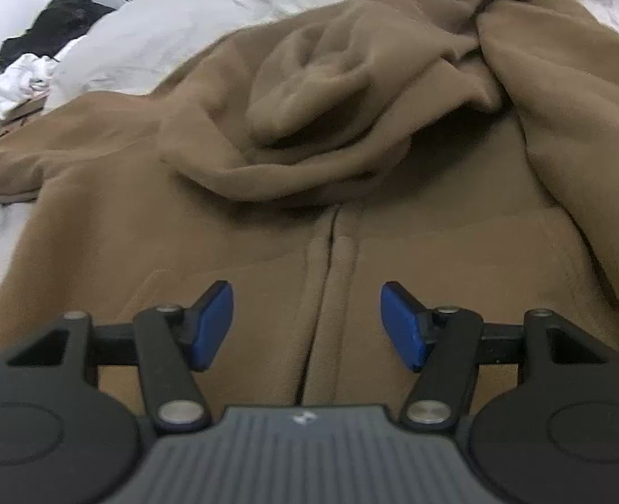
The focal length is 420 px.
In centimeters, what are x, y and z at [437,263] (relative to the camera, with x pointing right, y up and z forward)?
(6.5, -0.7, 21.1)

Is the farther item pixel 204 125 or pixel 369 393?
pixel 204 125

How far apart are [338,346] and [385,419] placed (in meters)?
0.137

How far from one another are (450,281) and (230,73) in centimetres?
29.3

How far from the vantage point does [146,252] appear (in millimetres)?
302

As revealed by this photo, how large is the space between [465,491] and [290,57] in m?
0.313

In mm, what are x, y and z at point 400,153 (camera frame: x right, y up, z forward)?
(57, 61, 257)

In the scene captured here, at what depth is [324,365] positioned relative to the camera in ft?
0.619

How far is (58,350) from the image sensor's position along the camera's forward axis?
0.080 m

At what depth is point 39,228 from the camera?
29.0 centimetres

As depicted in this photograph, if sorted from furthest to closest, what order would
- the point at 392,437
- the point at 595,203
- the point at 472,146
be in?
the point at 472,146
the point at 595,203
the point at 392,437

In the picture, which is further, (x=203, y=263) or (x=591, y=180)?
(x=203, y=263)

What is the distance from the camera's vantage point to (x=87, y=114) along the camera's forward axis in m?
0.470

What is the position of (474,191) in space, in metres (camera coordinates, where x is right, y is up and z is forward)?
(0.099, 0.035, 0.241)

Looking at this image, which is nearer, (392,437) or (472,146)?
(392,437)

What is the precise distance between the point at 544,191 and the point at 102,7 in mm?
1367

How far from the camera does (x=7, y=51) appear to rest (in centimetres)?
86.5

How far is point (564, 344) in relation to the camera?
0.080m

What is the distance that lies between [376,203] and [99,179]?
0.268 m

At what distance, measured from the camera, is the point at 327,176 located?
0.242 metres

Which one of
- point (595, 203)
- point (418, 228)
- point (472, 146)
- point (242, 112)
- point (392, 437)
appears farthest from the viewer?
point (242, 112)

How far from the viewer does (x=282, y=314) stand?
22.6cm

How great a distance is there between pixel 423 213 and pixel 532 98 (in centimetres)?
10.6
